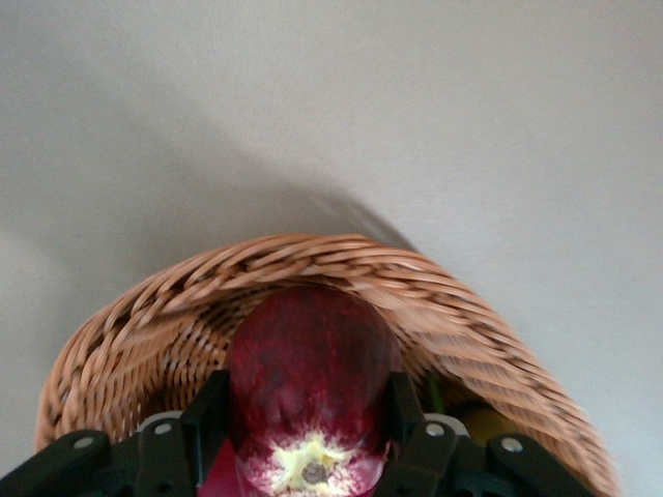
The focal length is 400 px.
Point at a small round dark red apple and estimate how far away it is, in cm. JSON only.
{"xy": [310, 387], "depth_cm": 12.6}
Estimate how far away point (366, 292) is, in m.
0.22
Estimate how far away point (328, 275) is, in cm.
18.1
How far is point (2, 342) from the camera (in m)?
0.23
